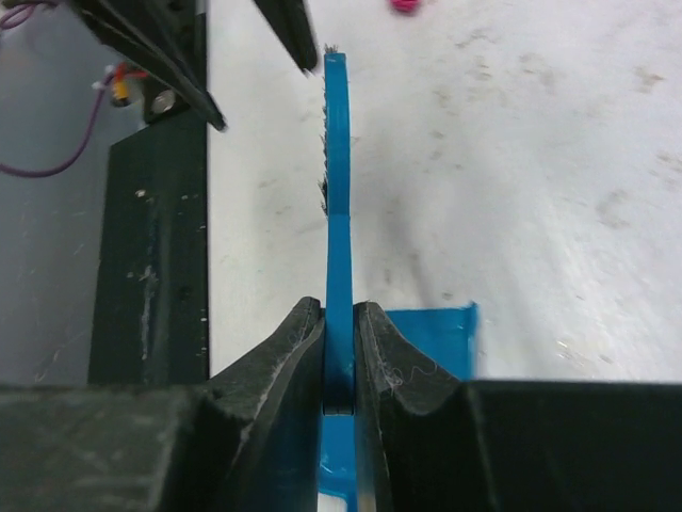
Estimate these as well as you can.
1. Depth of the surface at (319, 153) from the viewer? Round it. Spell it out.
Thirty-nine centimetres
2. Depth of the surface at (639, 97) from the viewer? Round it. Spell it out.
Twenty-nine centimetres
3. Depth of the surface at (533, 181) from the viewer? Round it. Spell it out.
Thirty centimetres
